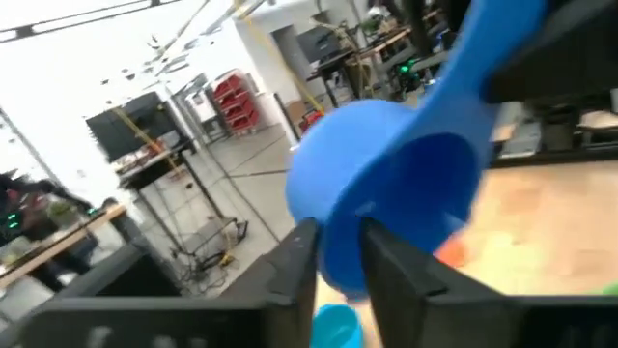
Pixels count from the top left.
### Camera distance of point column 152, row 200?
Approx. 2.95 metres

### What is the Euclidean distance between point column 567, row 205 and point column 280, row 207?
Approx. 2.89 metres

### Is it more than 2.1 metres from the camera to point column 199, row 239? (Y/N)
Y

